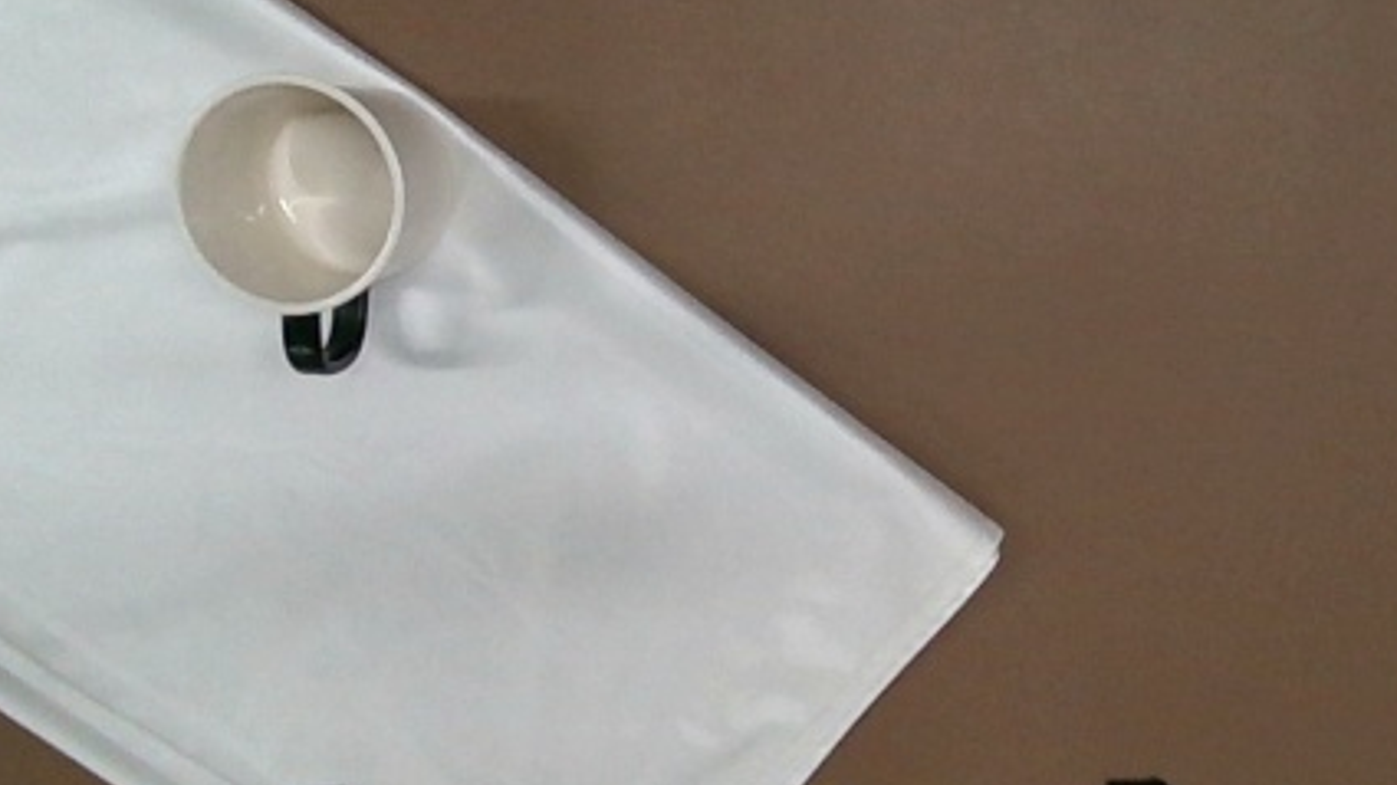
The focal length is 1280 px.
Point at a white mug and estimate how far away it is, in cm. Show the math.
Pixel: (290, 188)
Edge pixels: (227, 285), (415, 97)
Size in the image = sqrt((415 - 227)**2 + (285 - 97)**2) = 266 px
True size ~ 10.6 cm
Distance = focal length * true size / size in the image = 1280 * 10.6 / 266 = 51.0 cm
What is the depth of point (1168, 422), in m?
0.548
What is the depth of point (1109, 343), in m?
0.544
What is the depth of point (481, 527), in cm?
56.4
